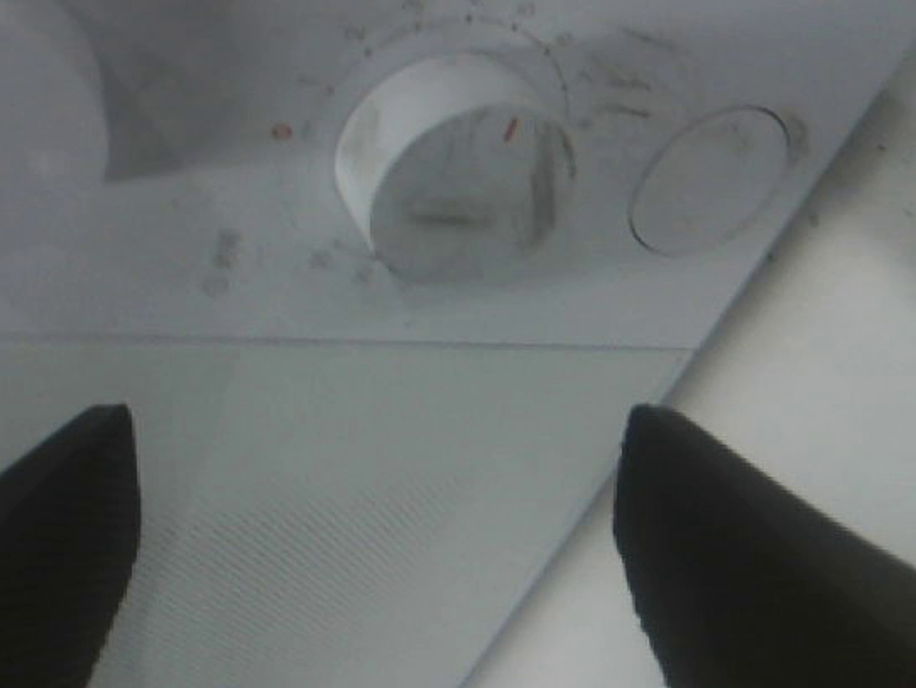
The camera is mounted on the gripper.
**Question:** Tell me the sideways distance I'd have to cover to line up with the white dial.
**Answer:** My estimate is 1.3 centimeters right.

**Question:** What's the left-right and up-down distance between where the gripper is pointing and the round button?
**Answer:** 6.9 centimeters right and 2.5 centimeters up should do it.

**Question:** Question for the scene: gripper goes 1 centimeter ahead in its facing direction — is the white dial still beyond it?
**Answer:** yes

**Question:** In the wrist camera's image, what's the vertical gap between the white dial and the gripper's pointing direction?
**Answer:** Approximately 3.8 centimeters up.

